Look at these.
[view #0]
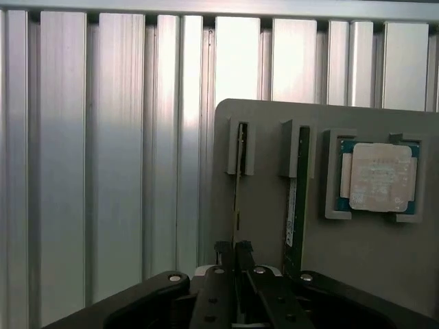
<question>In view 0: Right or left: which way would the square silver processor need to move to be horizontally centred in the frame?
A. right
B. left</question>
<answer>B</answer>
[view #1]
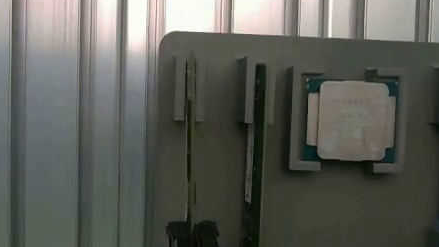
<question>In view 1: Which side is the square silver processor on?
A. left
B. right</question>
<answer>B</answer>
